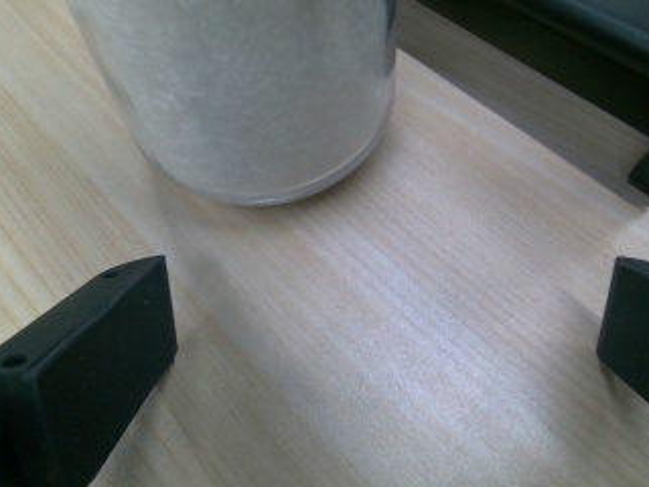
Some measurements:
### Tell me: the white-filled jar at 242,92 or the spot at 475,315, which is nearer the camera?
white-filled jar at 242,92

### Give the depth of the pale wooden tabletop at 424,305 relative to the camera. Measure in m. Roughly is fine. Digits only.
0.14

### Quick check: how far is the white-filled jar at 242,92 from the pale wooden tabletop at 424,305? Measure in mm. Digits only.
83

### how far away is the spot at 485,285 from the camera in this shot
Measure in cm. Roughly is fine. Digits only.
14

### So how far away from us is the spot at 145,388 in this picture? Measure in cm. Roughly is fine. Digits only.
9

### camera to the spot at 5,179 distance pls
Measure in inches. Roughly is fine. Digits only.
7

